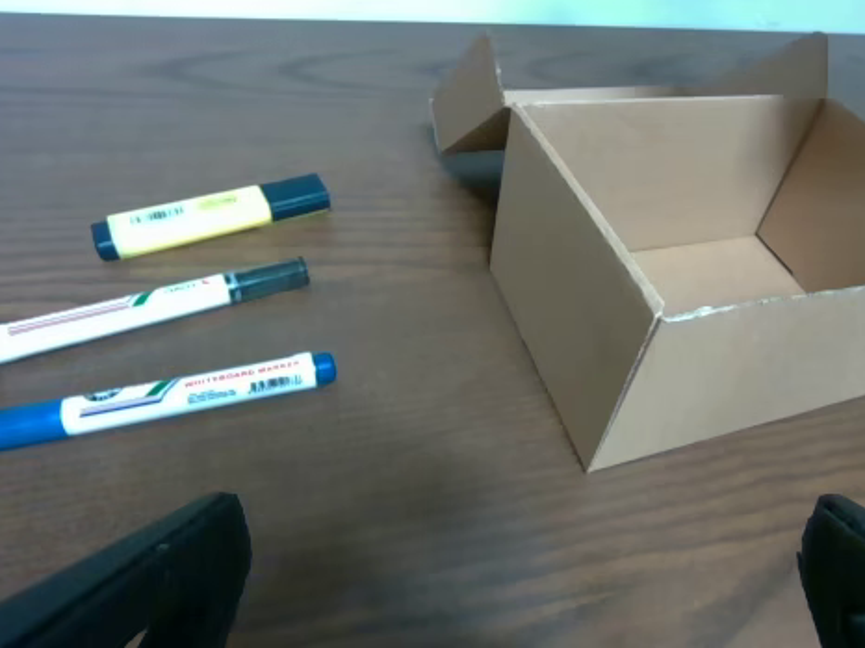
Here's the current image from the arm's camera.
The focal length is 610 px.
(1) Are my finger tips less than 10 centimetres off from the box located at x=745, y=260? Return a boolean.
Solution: false
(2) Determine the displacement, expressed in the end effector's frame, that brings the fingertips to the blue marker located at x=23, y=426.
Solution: left 18.4 centimetres; down 6.2 centimetres; forward 10.9 centimetres
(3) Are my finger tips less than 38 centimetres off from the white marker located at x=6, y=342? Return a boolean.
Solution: true
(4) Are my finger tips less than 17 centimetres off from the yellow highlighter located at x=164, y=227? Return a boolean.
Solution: false
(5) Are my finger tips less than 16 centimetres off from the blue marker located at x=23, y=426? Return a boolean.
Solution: false
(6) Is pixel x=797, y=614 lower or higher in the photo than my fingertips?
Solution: lower
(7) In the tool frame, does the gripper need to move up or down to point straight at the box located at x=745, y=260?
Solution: down
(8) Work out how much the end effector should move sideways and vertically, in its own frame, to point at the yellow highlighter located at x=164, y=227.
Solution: left 18.0 centimetres; down 2.2 centimetres
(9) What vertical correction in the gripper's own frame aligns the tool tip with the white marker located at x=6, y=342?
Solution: down 4.6 centimetres
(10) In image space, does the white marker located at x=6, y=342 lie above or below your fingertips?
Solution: above
